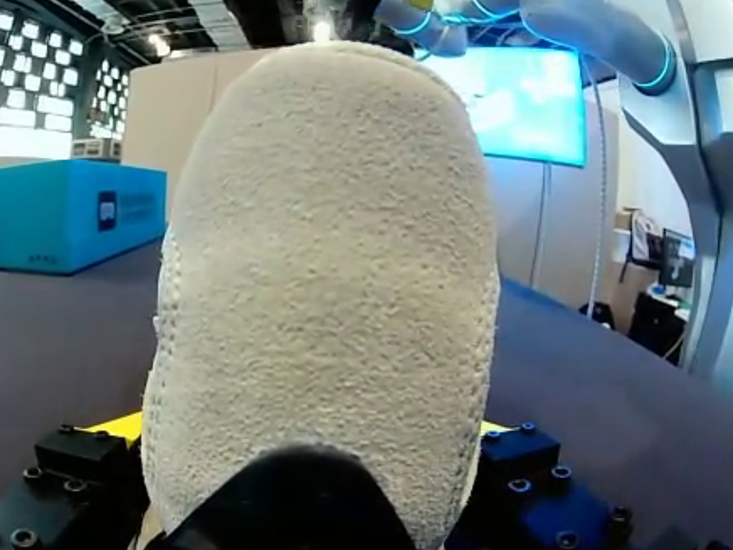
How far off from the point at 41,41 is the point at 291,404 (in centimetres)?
675.0

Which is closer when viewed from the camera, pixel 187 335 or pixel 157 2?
pixel 187 335

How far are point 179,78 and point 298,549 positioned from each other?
283.1 cm

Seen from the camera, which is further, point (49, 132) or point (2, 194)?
point (49, 132)

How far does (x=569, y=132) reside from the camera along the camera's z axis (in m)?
1.524

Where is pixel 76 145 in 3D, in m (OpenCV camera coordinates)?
(-3.331, -1.581, 2.949)

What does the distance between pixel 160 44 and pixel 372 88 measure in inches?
273.71

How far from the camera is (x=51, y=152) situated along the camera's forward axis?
3.812m

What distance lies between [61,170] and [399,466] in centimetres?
44.1

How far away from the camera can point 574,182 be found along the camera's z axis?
2295 mm

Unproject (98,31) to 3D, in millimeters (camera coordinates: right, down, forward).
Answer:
(-4300, -4289, 3671)

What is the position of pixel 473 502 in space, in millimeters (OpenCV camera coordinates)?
(27, 51, 68)

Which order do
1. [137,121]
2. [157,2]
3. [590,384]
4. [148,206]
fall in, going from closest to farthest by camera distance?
[590,384] → [148,206] → [137,121] → [157,2]

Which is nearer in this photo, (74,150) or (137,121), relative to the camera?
(137,121)

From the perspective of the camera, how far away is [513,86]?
1.626m

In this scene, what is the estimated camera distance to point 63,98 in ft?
12.461

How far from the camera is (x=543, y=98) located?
1.554 m

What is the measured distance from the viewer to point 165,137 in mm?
2156

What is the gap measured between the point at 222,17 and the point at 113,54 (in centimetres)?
244.3

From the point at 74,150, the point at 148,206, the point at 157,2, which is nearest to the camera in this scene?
the point at 148,206

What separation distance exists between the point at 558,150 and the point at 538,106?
9.94 inches

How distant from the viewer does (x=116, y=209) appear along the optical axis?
1.379 ft

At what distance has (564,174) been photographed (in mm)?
2286
